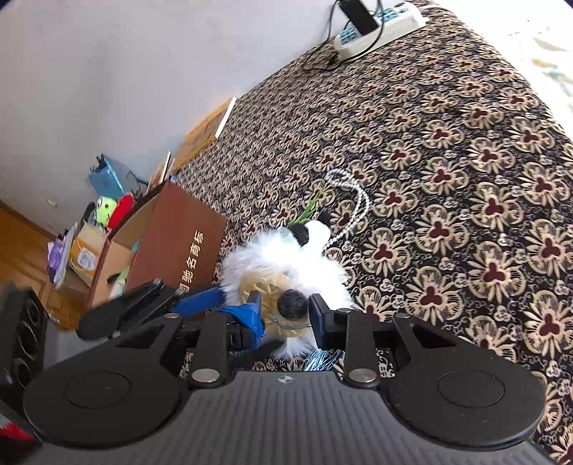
1. In this picture, how far from the camera is the box seen at [172, 247], in millimetres?
about 303 mm
2. Could you estimate how far the surface at [160, 238] is from the camera, in millimetres?
about 294 mm
3. Is the surface at [484, 207] located more distant from the camera compared to the surface at [78, 211]? True or false?
false
4. The box seen at [172, 247] is how far from the surface at [480, 279], in millimetres?
about 312 mm
